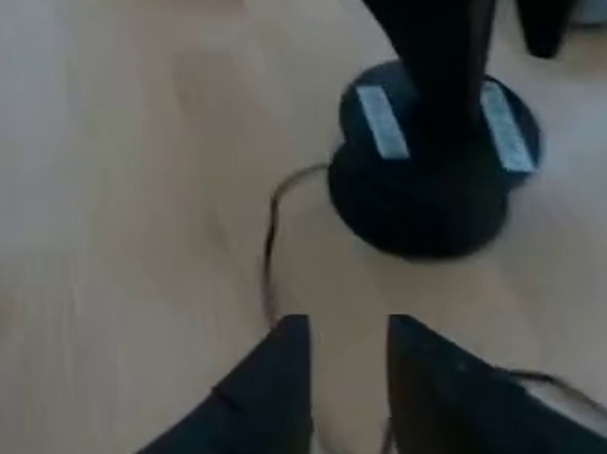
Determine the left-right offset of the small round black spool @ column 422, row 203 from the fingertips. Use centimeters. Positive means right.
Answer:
+3.0
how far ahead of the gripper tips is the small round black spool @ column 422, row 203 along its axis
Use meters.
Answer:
0.087
